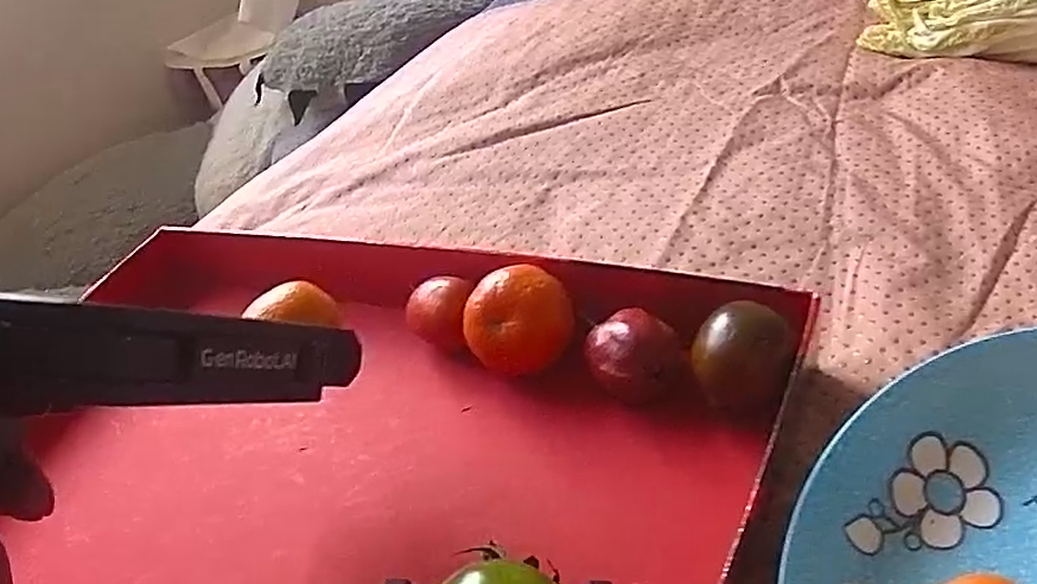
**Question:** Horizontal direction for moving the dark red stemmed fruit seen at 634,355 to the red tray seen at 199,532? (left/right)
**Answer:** left

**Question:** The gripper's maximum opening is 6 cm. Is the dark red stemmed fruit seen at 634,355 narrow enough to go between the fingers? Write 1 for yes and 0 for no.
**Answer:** 1

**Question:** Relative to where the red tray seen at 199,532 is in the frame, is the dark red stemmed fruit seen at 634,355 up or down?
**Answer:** up

